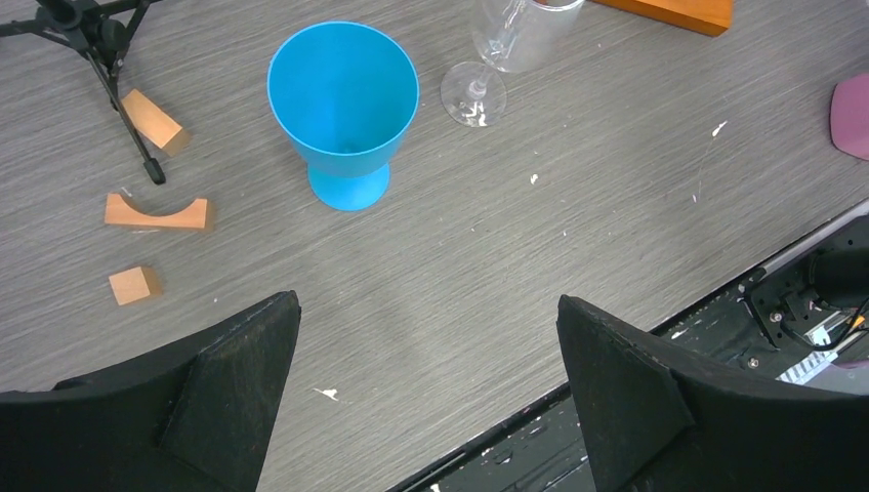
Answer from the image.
Prompt: How far should you strafe to line up with the blue cup? Roughly is fine.
Response: Best guess: 60 mm left.

Prompt: How far is the blue cup beyond where the jaws currently end, along the gripper axis? Roughly is fine.
Response: 205 mm along the approach axis.

